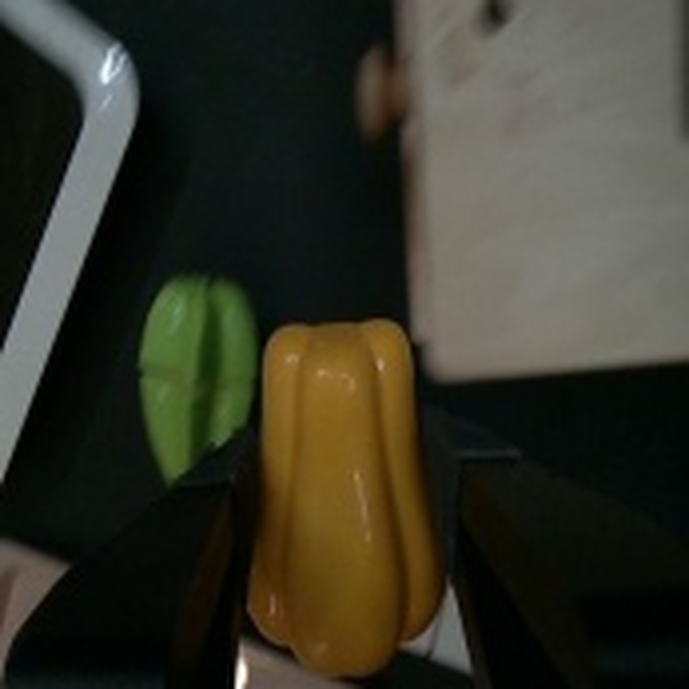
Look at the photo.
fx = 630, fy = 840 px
The segment joining the surface at (x=583, y=392) and the surface at (x=161, y=9) has a length of 238 millimeters.
The distance from the camera to the surface at (x=121, y=101) is 273 millimeters.
The distance from the camera to the surface at (x=77, y=260) is 279 millimeters.
The surface at (x=663, y=479) appears at a camera distance of 284 millimeters.
The distance from the camera to the surface at (x=225, y=145) is 296 millimeters.
